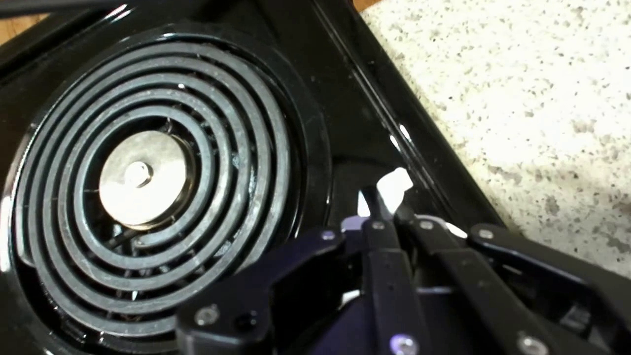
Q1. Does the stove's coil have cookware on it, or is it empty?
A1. Empty

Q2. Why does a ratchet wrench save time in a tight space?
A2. It can swing back without turning the fastener, so it need not be lifted off and repositioned.

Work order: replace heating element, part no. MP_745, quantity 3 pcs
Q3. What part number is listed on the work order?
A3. MP_745

Q4. Along the viewing direction, how far away is the surface at <134, 84>?
A4. roughly 25cm

Q5. Checking: how far is the counter at <532, 123> from my camera right now?
A5. roughly 24cm

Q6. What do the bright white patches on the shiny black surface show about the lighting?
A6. Light is reflecting as glare

Q7. The counter at <532, 123> to the surface at <89, 275>, how far?
A7. roughly 30cm

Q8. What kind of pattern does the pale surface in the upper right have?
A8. It is covered in irregular darker speckles.

